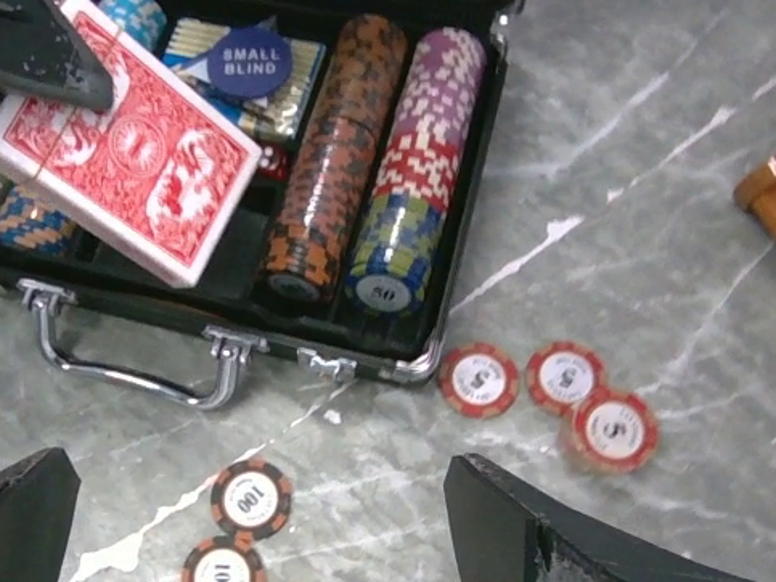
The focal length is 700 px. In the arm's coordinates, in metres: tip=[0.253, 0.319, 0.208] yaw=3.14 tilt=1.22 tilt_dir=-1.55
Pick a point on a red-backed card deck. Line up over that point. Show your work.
Red-backed card deck: at (143, 168)
Spot straight below the gripper: (309, 563)
Offset right in the image ≈ -0.052 m
Offset up in the image ≈ 0.130 m
Image right, in the arm's axes = (cos(yaw), sin(yaw)) = (cos(3.14), sin(3.14)) = (-1.000, 0.002)
Image up, in the arm's axes = (-sin(yaw), cos(yaw)) = (-0.002, -1.000)
Move = offset right × image right + offset up × image up = -0.052 × (-1.000, 0.002) + 0.130 × (-0.002, -1.000) = (0.052, -0.130) m
New position = tip + move = (0.253, 0.319) + (0.052, -0.130) = (0.305, 0.189) m
Distance to move = √(0.052² + (-0.130)²) = 0.140 m
Lined up before the move (within 0.02 m)? 0.140 ≥ 0.02, so no
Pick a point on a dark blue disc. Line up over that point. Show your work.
Dark blue disc: at (251, 55)
Spot straight below the gripper: (309, 563)
Offset right in the image ≈ -0.026 m
Offset up in the image ≈ 0.269 m
Image right, in the arm's axes = (cos(yaw), sin(yaw)) = (cos(3.14), sin(3.14)) = (-1.000, 0.002)
Image up, in the arm's axes = (-sin(yaw), cos(yaw)) = (-0.002, -1.000)
Move = offset right × image right + offset up × image up = -0.026 × (-1.000, 0.002) + 0.269 × (-0.002, -1.000) = (0.025, -0.269) m
New position = tip + move = (0.253, 0.319) + (0.025, -0.269) = (0.278, 0.050) m
Distance to move = √(0.025² + (-0.269)²) = 0.270 m
Lined up before the move (within 0.02 m)? 0.270 ≥ 0.02, so no
